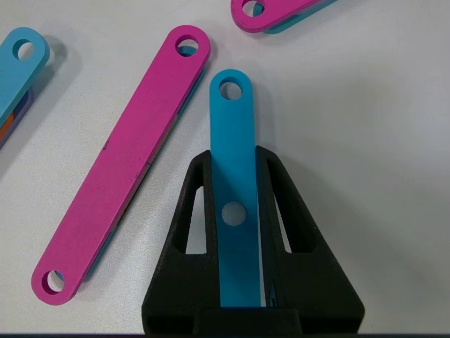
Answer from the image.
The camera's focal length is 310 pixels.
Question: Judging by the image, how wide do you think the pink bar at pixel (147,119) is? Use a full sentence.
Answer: The span of the pink bar at pixel (147,119) from edge to edge is 2 cm.

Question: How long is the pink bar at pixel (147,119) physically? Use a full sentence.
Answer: The physical length of the pink bar at pixel (147,119) comes to roughly 13 cm.

